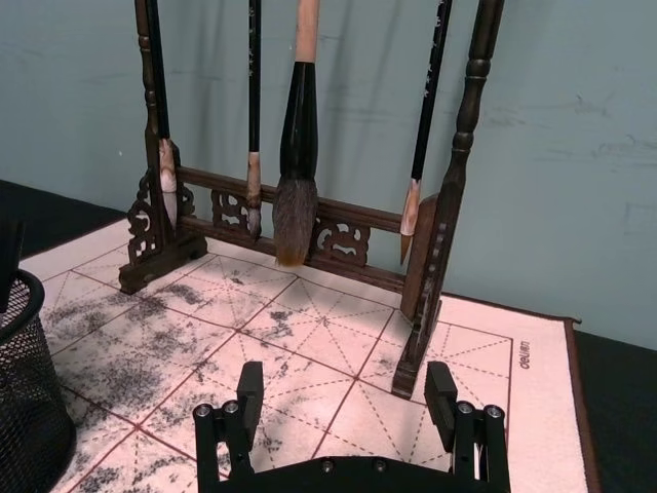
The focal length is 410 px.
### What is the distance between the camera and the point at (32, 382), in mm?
186 mm

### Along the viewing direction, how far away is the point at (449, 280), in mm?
395 mm

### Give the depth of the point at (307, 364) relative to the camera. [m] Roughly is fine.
0.29 m

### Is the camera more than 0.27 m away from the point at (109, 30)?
yep

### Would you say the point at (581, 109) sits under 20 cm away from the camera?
nope

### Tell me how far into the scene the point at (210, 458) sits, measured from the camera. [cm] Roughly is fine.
12 cm

